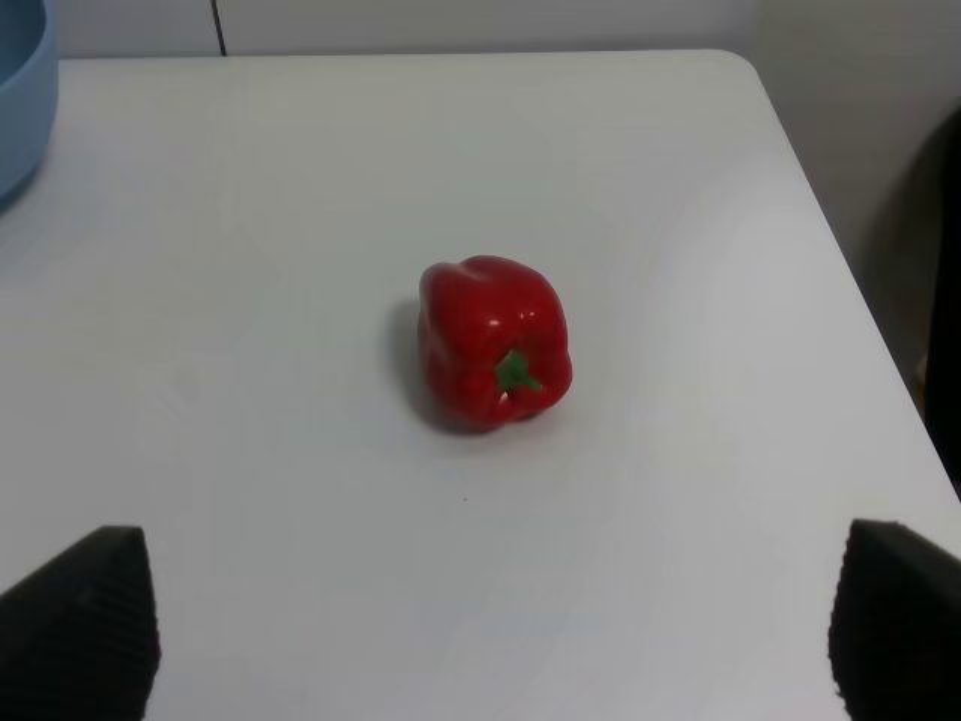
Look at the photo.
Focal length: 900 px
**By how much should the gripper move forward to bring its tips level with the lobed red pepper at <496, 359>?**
Roughly 29.1 centimetres.

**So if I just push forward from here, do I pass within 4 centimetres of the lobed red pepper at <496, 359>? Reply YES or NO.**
NO

